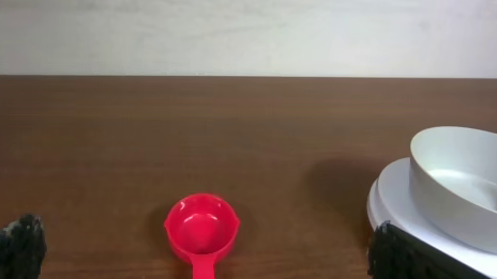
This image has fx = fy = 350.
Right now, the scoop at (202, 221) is 221 mm from the gripper tips.
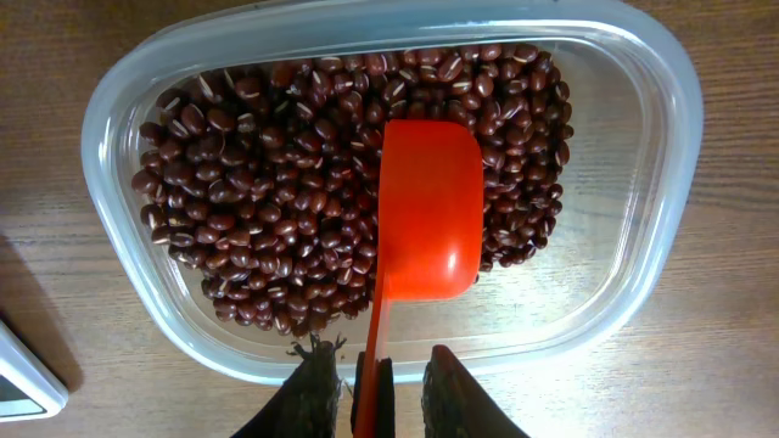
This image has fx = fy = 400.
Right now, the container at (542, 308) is 156 mm from the gripper tips.
